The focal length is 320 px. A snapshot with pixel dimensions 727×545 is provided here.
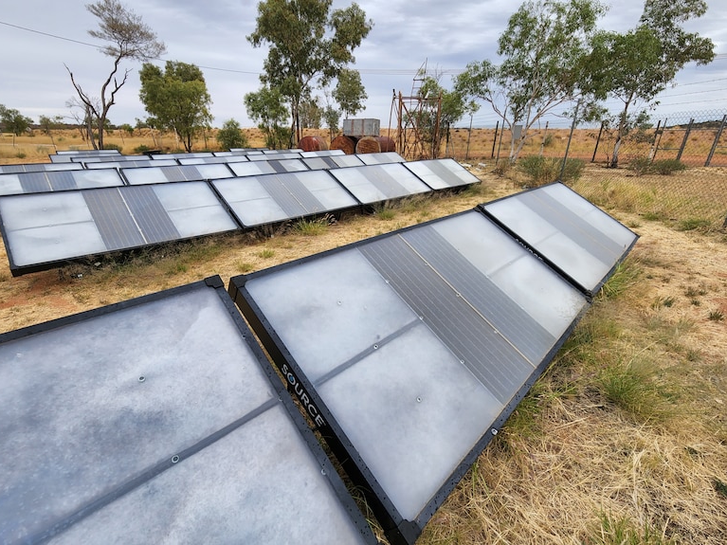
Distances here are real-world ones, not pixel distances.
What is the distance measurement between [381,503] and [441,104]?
2534cm

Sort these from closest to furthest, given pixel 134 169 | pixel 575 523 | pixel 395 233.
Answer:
pixel 575 523, pixel 395 233, pixel 134 169

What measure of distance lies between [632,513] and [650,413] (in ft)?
3.39

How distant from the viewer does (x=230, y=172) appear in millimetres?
10468

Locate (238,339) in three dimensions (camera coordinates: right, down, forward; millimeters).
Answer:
(-745, 398, 1861)

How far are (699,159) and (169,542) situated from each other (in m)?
32.8

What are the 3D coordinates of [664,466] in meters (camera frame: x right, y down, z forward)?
(2.20, 1.42, 2.43)

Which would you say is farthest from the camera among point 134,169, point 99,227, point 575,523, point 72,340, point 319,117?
point 319,117

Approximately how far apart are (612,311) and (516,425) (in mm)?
2650

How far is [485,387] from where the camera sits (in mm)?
2340

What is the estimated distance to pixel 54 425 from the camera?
1.31 meters

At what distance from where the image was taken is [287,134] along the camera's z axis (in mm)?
32997

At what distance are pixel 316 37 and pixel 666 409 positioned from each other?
3697 centimetres

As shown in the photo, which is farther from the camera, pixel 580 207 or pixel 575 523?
pixel 580 207

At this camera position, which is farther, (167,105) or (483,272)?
(167,105)

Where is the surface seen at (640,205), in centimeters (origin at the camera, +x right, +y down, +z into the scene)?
(805, -197, 967)

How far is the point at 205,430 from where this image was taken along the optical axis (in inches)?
58.8

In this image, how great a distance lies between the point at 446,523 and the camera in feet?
6.82

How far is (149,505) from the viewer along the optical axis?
125cm

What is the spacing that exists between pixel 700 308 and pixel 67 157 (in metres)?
24.1

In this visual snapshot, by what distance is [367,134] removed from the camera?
26.7 m

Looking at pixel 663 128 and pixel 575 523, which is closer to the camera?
pixel 575 523

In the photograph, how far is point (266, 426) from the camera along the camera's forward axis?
1.60 m
